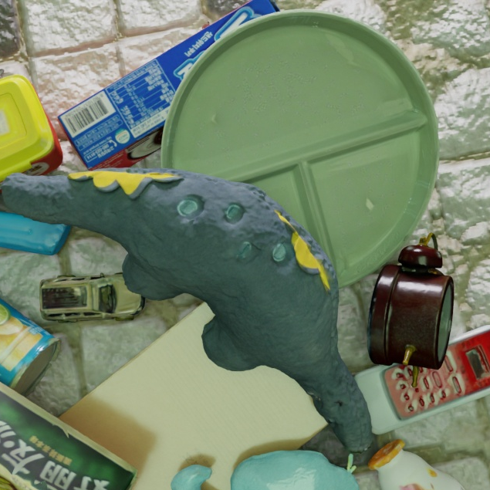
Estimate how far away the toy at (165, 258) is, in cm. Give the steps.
Edges: (13, 174), (371, 445)
Physical span ≈ 34.2 cm
Apparent span = sqrt((371 - 13)^2 + (445 - 174)^2) = 449 px
Focal length ≈ 710 px
Depth = focal length * physical span / apparent span = 710 * 34.2 / 449 = 54.1 cm
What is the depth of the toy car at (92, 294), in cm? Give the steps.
Edges: (39, 302), (145, 299)
Physical span ≈ 9.0 cm
Apparent span = sqrt((145 - 39)^2 + (302 - 299)^2) = 106 px
Depth = focal length * physical span / apparent span = 710 * 9.0 / 106 = 60.3 cm
